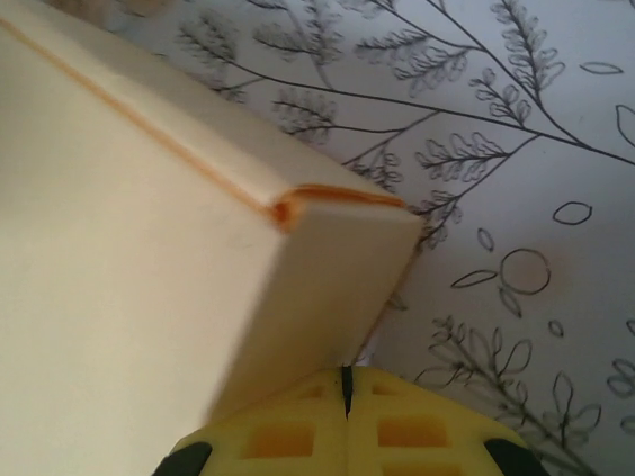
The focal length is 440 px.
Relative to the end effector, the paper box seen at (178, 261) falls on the left.
